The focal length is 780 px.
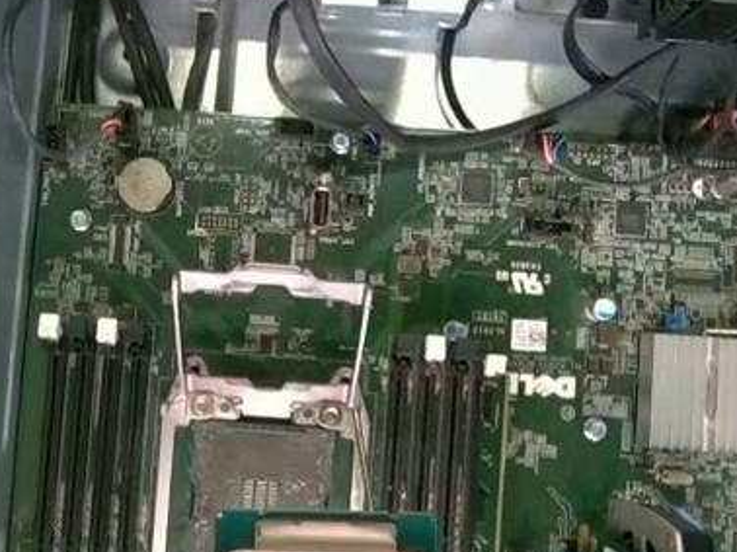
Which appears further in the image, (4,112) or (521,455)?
(521,455)

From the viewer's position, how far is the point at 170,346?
278mm

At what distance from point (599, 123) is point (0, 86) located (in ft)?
0.724

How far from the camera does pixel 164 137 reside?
0.284 meters

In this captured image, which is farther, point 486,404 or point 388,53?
point 388,53

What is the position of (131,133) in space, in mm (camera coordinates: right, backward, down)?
(-88, -283, -53)

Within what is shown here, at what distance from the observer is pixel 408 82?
0.310 m

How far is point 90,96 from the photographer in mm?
296

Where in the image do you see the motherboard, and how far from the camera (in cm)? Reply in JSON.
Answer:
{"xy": [517, 217], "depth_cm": 29.6}

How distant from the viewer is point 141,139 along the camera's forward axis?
11.16 inches

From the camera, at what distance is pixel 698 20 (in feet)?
0.794

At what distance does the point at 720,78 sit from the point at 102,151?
23.1cm

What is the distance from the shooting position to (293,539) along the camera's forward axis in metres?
0.152

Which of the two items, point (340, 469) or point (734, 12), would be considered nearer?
point (734, 12)

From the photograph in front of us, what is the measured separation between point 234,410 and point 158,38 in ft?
0.496

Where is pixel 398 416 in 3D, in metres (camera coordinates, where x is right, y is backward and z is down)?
(0.010, -0.282, 0.051)

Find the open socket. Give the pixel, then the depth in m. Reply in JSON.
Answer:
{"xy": [254, 484], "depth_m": 0.275}

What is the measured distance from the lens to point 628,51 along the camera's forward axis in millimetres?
320

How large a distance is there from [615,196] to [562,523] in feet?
0.401
